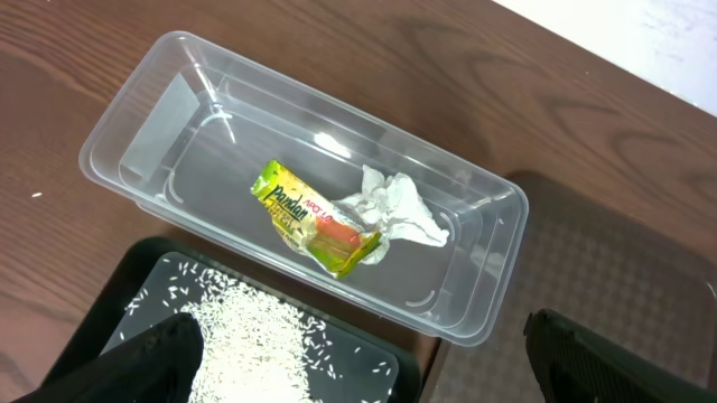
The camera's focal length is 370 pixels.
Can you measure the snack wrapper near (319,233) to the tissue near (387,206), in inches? Roughly 2.6 in in a straight line.
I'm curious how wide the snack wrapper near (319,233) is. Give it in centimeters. 5.6 cm, roughly.
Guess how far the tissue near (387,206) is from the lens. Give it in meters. About 0.339 m.
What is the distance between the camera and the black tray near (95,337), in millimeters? I'd say 304 mm.
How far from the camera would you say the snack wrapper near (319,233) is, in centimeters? Approximately 33.6 cm.
